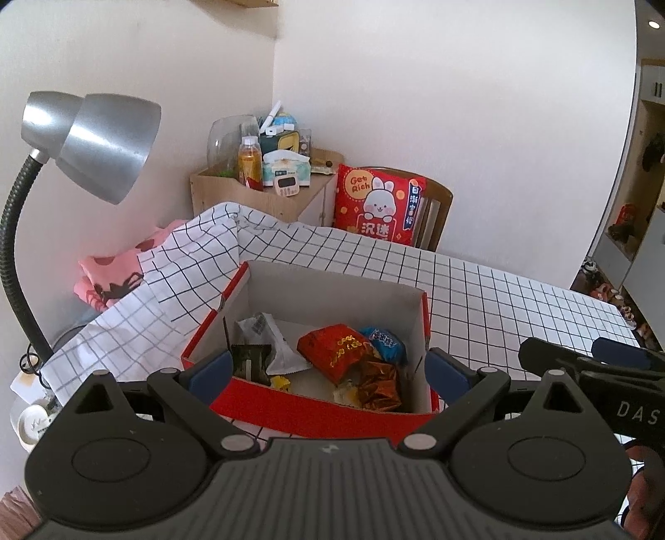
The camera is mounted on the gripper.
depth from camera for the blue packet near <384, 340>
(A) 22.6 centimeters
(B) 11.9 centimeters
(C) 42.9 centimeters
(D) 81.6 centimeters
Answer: C
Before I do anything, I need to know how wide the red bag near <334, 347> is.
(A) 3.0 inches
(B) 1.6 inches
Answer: A
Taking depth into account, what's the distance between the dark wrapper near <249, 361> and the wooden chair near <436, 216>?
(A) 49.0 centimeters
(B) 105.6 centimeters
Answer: B
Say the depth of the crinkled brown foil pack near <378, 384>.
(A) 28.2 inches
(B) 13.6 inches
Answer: B
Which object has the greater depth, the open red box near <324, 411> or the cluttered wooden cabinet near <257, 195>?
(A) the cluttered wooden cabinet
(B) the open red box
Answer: A
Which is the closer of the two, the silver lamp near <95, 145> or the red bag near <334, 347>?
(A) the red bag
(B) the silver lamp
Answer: B
